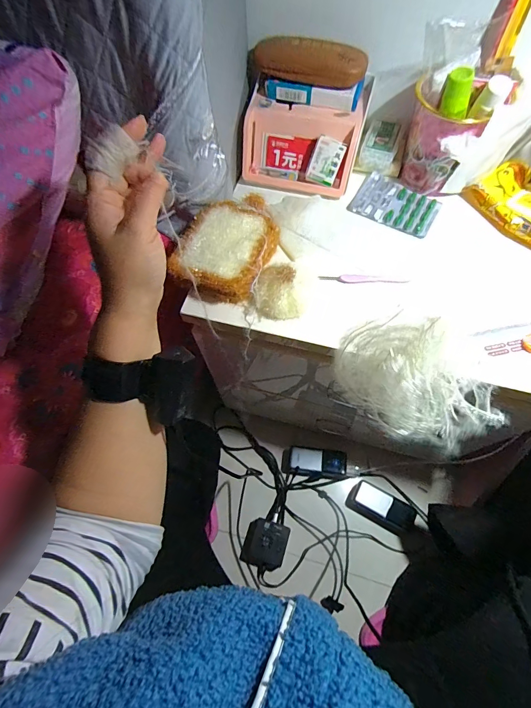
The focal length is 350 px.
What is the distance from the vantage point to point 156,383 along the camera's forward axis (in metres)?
0.317

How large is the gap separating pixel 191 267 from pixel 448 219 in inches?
14.87

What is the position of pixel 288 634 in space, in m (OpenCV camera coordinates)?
(0.016, 0.194, 0.241)

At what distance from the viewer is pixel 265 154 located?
53.8cm

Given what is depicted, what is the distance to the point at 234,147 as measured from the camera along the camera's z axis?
0.516m

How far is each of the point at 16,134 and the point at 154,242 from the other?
191mm

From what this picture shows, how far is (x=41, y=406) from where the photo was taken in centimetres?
40.5

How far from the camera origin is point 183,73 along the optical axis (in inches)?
13.84

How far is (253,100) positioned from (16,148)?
0.333 metres

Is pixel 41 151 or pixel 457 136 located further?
pixel 457 136

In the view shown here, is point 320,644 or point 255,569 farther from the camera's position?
point 255,569

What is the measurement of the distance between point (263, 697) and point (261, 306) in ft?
1.158

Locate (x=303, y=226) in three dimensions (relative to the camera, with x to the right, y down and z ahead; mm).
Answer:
(54, -183, 504)

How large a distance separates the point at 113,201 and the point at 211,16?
23.8 cm

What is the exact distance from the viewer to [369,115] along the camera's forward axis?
54.6 cm

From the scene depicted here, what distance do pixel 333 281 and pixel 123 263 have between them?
10.82 inches

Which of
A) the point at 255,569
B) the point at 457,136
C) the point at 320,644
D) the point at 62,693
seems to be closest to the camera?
the point at 62,693

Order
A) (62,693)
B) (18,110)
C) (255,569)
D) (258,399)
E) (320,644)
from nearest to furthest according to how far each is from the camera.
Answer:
(62,693) → (320,644) → (18,110) → (255,569) → (258,399)

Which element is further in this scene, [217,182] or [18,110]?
[217,182]

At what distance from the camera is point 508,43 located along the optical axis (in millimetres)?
426

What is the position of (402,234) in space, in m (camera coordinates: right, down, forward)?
(0.200, -0.173, 0.508)

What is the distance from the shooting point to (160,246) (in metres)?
0.293

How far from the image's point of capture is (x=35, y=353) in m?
0.426
